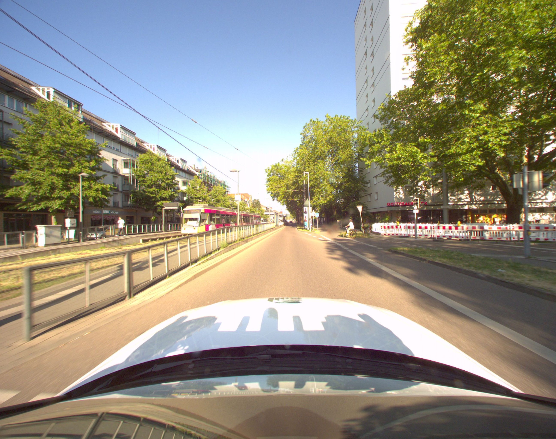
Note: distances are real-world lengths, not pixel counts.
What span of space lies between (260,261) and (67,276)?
618 centimetres

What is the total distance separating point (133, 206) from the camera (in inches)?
1393

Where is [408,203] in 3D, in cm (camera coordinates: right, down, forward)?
(1714, -191, 2825)

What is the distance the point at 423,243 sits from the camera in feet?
46.8

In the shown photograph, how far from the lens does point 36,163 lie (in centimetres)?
1966

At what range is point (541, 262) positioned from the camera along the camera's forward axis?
7.12 m

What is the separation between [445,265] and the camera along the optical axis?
6.68 metres

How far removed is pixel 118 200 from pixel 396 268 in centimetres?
4149

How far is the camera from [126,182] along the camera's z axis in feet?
119

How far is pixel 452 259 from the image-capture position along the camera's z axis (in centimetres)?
742

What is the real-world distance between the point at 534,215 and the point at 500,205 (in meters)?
6.49

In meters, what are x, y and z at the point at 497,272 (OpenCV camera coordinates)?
(5.56, 1.39, 5.35)

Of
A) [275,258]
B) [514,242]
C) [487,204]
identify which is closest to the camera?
[275,258]

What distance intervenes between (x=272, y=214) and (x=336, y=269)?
29.6 metres

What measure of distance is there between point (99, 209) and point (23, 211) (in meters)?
5.89

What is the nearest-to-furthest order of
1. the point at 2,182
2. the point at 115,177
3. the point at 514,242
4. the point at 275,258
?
the point at 275,258 < the point at 514,242 < the point at 2,182 < the point at 115,177

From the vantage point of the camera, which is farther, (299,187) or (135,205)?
(299,187)

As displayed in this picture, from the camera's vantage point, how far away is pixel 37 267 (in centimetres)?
806

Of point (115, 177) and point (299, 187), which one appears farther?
point (299, 187)

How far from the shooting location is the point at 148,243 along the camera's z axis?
16.9 m

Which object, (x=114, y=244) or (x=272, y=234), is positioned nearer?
(x=114, y=244)

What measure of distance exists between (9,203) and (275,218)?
3115 cm

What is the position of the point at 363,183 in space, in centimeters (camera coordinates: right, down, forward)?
(1460, -614, 3730)
